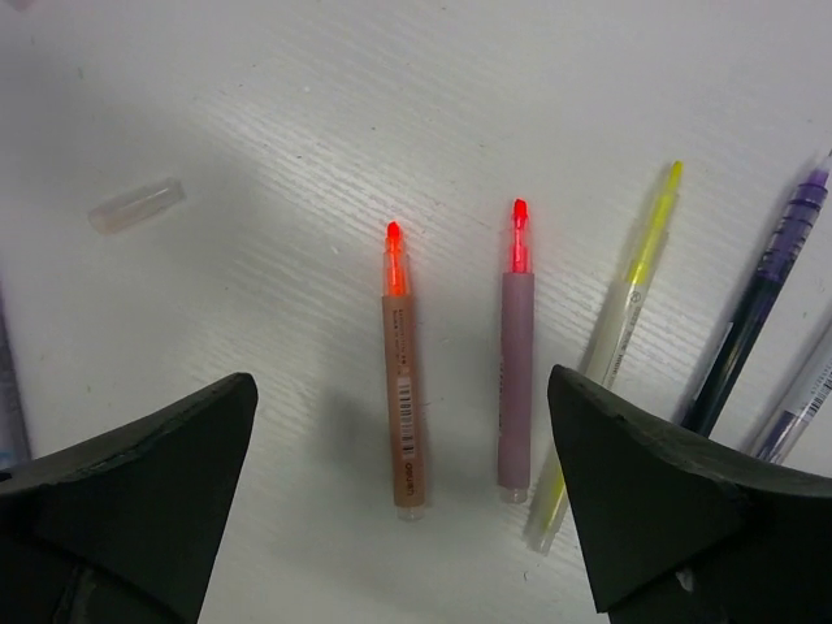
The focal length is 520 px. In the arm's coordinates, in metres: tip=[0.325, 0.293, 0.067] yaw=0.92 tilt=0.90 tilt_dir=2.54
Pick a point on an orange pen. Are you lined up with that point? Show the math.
Orange pen: at (397, 302)
Where the gripper would land, going straight down: (410, 372)
Error right in the picture ≈ -0.004 m
Error up in the picture ≈ 0.026 m
Picture right, in the arm's axes = (cos(yaw), sin(yaw)) = (cos(0.92), sin(0.92)) = (0.606, 0.796)
Picture up, in the arm's axes = (-sin(yaw), cos(yaw)) = (-0.796, 0.606)
Move = error right * picture right + error up * picture up = -0.004 * (0.606, 0.796) + 0.026 * (-0.796, 0.606) = (-0.023, 0.013) m
Goal = tip + move = (0.325, 0.293) + (-0.023, 0.013) = (0.302, 0.306) m
Length of the move = sqrt((-0.023)^2 + 0.013^2) = 0.026 m
Lined up (within 0.02 m)? 0.026 >= 0.02, so no
